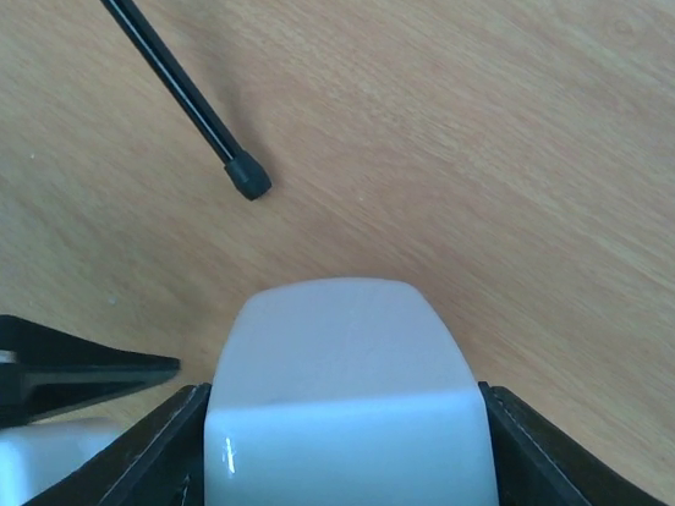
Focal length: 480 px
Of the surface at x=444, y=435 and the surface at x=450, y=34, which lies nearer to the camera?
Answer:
The surface at x=444, y=435 sits closer.
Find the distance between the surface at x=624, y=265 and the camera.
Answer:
It's about 269 mm away.
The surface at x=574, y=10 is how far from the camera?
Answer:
Roughly 303 mm from the viewpoint.
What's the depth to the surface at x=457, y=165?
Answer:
279 mm from the camera.
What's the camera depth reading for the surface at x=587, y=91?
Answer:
I'd say 291 mm.
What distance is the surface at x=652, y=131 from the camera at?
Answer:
About 286 mm from the camera.
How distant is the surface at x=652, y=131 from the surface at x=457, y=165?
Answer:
Around 123 mm, point to point.
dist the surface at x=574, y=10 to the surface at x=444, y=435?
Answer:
Estimated: 328 mm.
